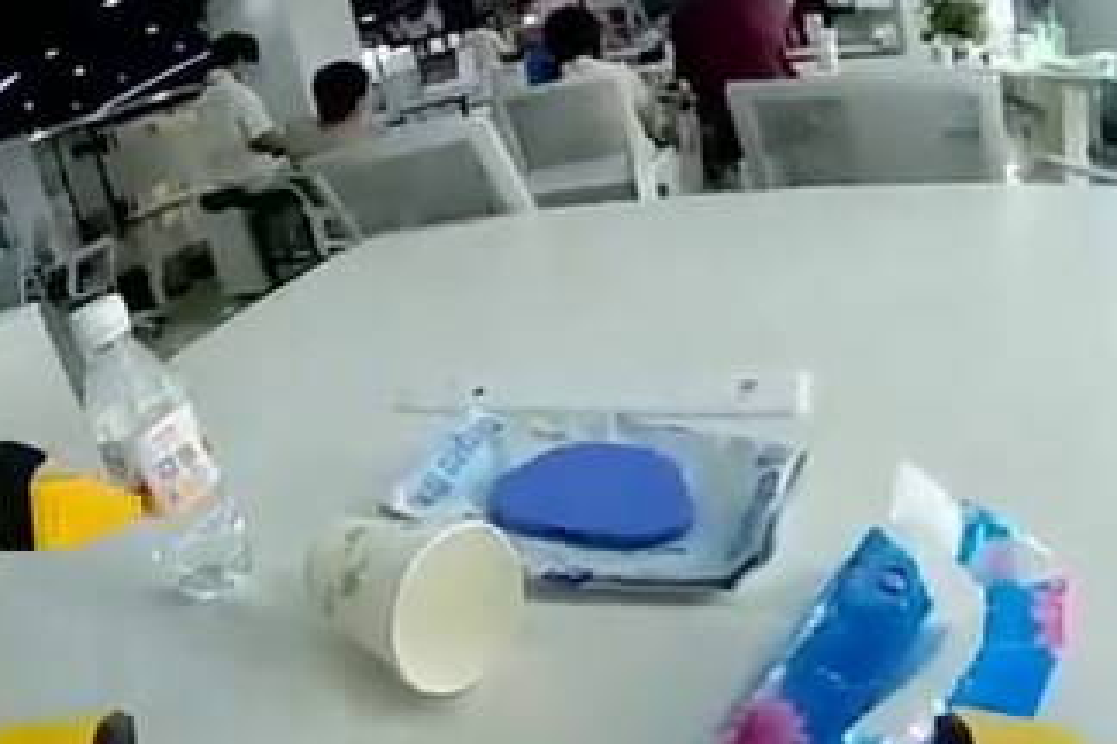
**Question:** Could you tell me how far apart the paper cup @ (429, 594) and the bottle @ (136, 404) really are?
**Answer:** Approximately 189 mm.

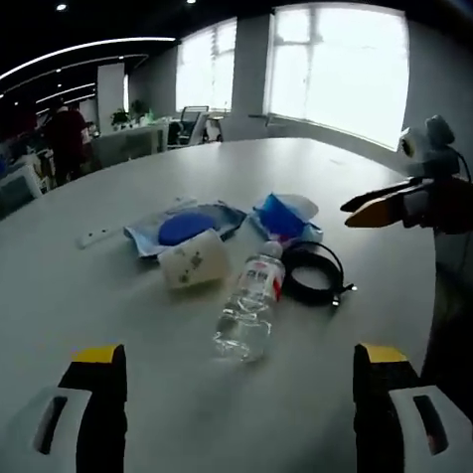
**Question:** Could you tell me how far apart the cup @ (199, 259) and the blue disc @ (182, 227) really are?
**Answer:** Approximately 124 mm.

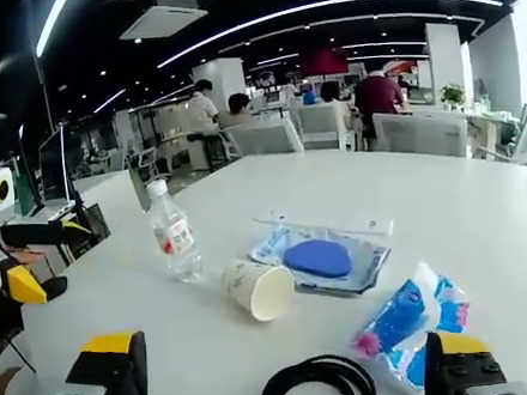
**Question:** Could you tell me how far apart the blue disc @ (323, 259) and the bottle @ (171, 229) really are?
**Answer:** Approximately 241 mm.

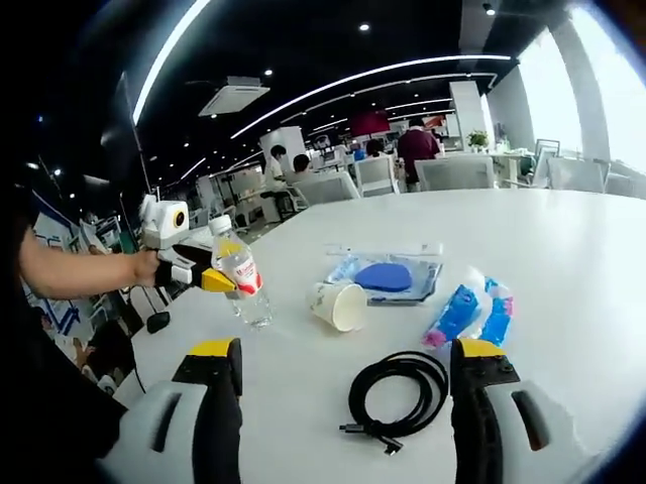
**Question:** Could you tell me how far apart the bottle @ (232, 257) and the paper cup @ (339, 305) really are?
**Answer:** Approximately 161 mm.

